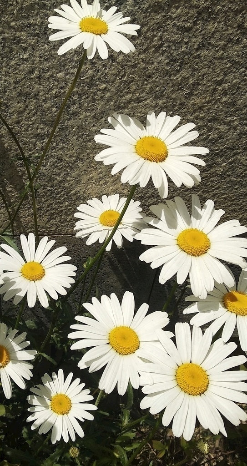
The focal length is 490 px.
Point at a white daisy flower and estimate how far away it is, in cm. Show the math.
Location: (151, 151)
Edge pixels: (95, 137), (204, 164)
Size in the image = sqrt((204 - 95)^2 + (164 - 137)^2) = 112 px
Real size ≈ 7.1 cm
Distance from the camera = focal length * real size / size in the image = 490 * 7.1 / 112 = 31.1 cm
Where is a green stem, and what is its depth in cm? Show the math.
Location: (103, 246)
Edge pixels: (63, 302), (136, 184)
Size in the image = sqrt((136 - 63)^2 + (302 - 184)^2) = 139 px
Real size ≈ 9.3 cm
Distance from the camera = focal length * real size / size in the image = 490 * 9.3 / 139 = 32.8 cm
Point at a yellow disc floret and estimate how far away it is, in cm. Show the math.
Location: (192, 379)
Edge pixels: (178, 367), (205, 391)
Size in the image = sqrt((205 - 178)^2 + (391 - 367)^2) = 36 px
Real size ≈ 2.1 cm
Distance from the camera = focal length * real size / size in the image = 490 * 2.1 / 36 = 28.6 cm
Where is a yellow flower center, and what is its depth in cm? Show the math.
Location: (193, 241)
Edge pixels: (177, 236), (209, 247)
Size in the image = sqrt((209 - 177)^2 + (247 - 236)^2) = 34 px
Real size ≈ 2.2 cm
Distance from the camera = focal length * real size / size in the image = 490 * 2.2 / 34 = 31.7 cm
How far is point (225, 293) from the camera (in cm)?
34.2
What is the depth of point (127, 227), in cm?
39.6
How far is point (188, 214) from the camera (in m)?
0.338
